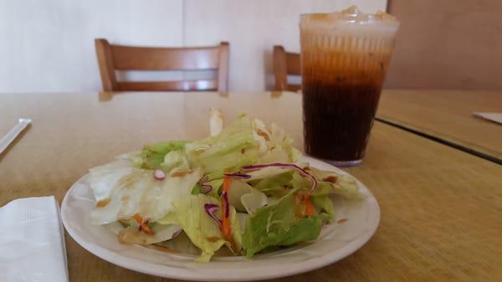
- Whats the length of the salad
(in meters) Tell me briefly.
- Probably 0.183 m.
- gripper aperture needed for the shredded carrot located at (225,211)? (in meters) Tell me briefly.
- Just about 0.004 m.
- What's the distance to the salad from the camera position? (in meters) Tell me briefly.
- 0.438 m, roughly.
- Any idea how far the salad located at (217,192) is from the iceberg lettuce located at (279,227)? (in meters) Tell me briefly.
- Looks like 0.054 m.
